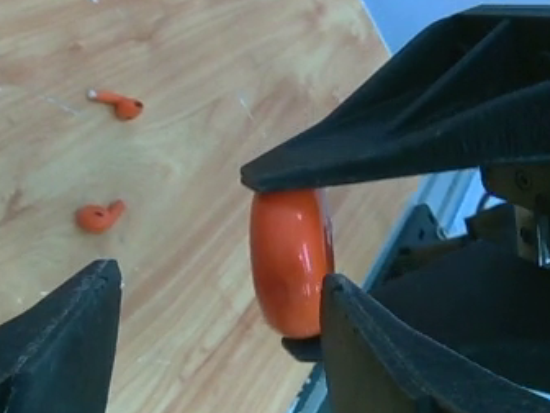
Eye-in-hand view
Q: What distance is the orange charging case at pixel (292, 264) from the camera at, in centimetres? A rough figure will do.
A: 16
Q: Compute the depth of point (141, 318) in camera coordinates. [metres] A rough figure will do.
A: 0.34
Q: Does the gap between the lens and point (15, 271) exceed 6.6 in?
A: Yes
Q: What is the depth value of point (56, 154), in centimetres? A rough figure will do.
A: 33
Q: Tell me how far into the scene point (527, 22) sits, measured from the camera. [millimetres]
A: 164
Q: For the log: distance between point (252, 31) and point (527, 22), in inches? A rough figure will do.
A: 15
